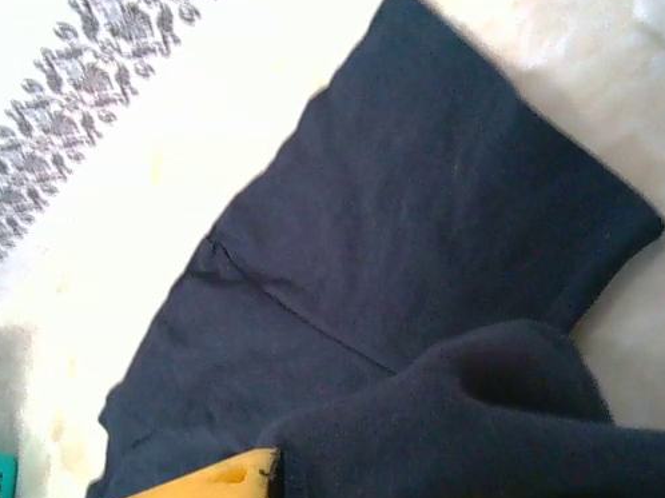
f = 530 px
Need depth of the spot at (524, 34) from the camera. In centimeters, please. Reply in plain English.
Maybe 22.5 centimeters.

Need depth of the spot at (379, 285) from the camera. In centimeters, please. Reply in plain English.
Maybe 25.0 centimeters.

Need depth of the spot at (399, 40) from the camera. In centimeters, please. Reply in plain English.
Maybe 27.1 centimeters.

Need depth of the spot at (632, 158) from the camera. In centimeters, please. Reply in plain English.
Maybe 18.6 centimeters.

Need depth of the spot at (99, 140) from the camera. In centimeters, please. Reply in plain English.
Maybe 44.0 centimeters.

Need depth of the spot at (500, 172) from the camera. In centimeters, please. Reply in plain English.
Maybe 21.6 centimeters.

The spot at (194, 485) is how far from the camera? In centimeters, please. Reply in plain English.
7.4 centimeters from the camera.

